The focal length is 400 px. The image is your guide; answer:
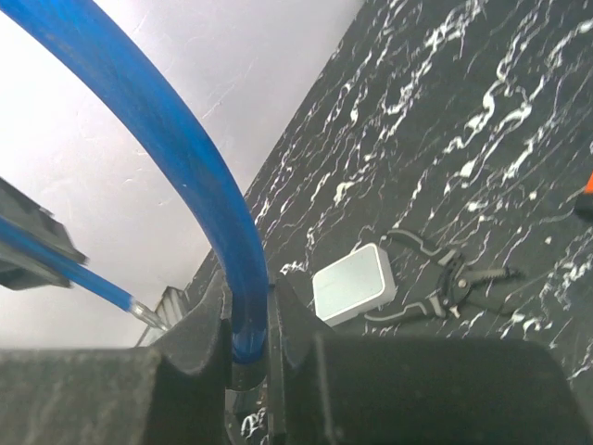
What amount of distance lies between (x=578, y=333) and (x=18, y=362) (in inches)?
15.48

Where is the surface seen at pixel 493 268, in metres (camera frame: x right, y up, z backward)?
(0.185, -0.044, -0.397)

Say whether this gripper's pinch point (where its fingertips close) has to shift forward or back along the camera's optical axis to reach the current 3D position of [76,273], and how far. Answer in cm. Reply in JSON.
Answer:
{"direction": "forward", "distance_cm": 10.8}

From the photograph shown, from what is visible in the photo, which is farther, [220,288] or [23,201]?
[23,201]

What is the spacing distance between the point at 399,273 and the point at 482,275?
96 millimetres

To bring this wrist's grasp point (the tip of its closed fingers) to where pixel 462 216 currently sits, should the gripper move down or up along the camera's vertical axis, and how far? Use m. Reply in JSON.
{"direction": "up", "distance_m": 0.025}

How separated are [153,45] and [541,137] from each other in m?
0.61

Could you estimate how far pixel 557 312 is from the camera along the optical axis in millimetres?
347

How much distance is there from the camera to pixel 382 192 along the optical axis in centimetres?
54.6

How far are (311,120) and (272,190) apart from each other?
147 mm

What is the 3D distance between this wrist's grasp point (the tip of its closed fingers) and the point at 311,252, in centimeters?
45.5

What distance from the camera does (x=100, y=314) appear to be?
33.53 inches

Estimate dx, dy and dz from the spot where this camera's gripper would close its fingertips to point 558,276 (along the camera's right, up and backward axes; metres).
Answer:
(0.242, -0.027, -0.210)

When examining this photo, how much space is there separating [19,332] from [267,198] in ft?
1.94

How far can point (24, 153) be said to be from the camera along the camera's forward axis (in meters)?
0.67

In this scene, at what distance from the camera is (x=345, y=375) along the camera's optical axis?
39mm

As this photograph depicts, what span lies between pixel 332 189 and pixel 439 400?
59.7 centimetres

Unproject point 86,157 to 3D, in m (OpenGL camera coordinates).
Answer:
(-0.391, 0.122, -0.713)

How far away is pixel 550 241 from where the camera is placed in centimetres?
37.3

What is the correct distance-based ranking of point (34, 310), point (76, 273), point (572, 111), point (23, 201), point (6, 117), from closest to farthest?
point (76, 273) < point (23, 201) < point (572, 111) < point (6, 117) < point (34, 310)

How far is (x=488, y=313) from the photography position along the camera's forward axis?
38.6 centimetres

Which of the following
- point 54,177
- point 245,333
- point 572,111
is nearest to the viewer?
point 245,333

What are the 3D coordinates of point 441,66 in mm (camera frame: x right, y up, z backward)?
(194, 210, -561)

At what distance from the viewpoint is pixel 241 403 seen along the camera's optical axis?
0.58 metres

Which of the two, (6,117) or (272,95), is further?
(272,95)

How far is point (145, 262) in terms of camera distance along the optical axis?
0.85 m

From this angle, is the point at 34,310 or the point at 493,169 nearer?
the point at 493,169
